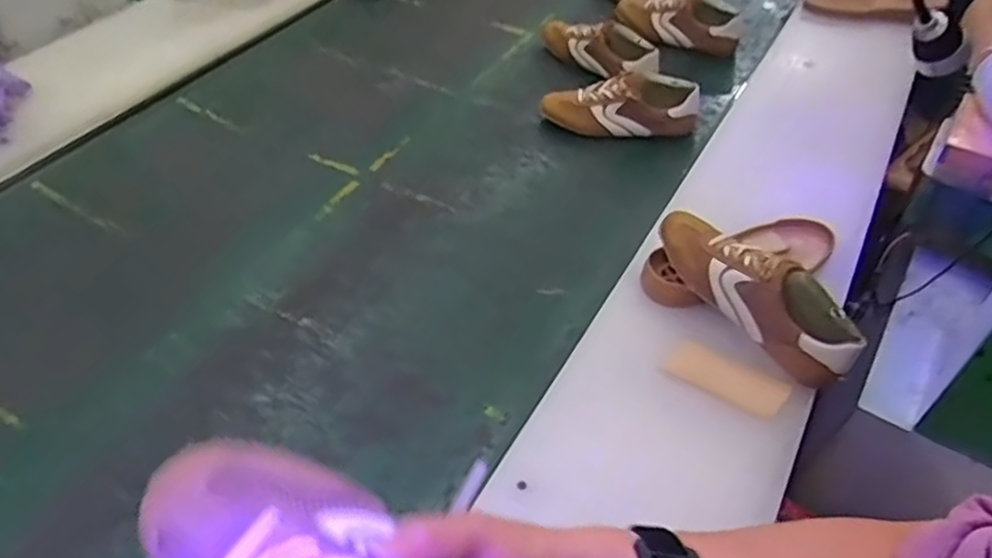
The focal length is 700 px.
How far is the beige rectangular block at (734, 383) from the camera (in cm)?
72.3
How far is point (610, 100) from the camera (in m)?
1.09
